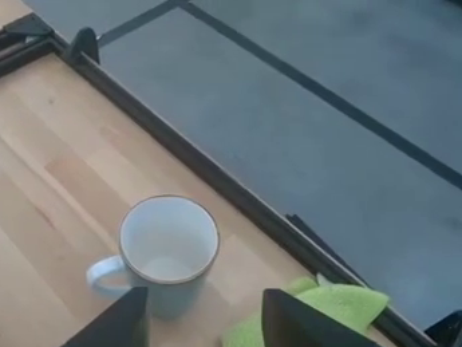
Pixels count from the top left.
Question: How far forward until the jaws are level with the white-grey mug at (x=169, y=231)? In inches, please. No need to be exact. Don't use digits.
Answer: eleven inches

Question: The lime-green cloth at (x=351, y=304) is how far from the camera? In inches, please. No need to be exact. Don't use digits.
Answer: eighteen inches

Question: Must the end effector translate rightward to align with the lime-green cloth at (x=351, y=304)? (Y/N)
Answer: Y

